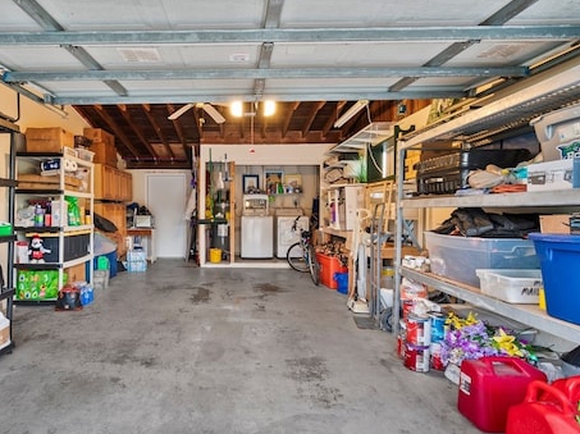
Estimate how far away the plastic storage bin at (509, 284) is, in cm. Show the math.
Edge pixels: (479, 286), (542, 286)
True span ≈ 35.0 cm
Span in pixels = 542 - 479 = 63 px
Focal length ≈ 380 px
Depth = focal length × true span / span in pixels = 380 × 35.0 / 63 = 211.1 cm
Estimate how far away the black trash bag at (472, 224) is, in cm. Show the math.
Edge pixels: (450, 221), (493, 221)
True span ≈ 29.8 cm
Span in pixels = 493 - 450 = 43 px
Depth = focal length × true span / span in pixels = 380 × 29.8 / 43 = 263.3 cm
